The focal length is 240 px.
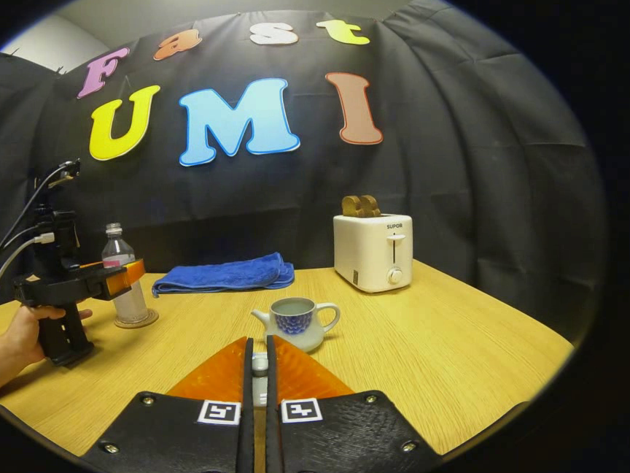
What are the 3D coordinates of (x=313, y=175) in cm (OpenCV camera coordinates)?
(0.2, -19.5, 64.5)

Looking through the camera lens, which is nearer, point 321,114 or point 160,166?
point 160,166

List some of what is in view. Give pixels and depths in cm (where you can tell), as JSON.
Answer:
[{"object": "teapot", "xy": [298, 322], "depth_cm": 26.7}, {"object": "lid", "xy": [259, 366]}, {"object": "toaster", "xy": [372, 251], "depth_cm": 44.7}, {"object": "counter", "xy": [445, 348]}, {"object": "blue towel", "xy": [225, 275], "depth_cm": 53.2}]

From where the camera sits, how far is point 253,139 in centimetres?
59.3

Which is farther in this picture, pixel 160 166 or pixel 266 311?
pixel 160 166

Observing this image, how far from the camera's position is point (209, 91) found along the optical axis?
0.545 m

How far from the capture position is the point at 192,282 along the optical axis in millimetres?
493

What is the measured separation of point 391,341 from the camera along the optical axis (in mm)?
289

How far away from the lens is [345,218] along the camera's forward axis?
543mm

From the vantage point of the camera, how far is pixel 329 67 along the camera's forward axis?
60.6cm

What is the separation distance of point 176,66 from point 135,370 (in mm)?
974

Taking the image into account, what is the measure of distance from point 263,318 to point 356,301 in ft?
0.715

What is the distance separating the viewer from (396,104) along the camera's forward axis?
668 mm

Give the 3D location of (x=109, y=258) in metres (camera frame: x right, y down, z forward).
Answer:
(-0.316, 0.041, 0.260)

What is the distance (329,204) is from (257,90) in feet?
1.500

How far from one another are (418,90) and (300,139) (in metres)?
0.548

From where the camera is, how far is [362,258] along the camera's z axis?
0.465m

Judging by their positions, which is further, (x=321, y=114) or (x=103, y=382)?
(x=321, y=114)
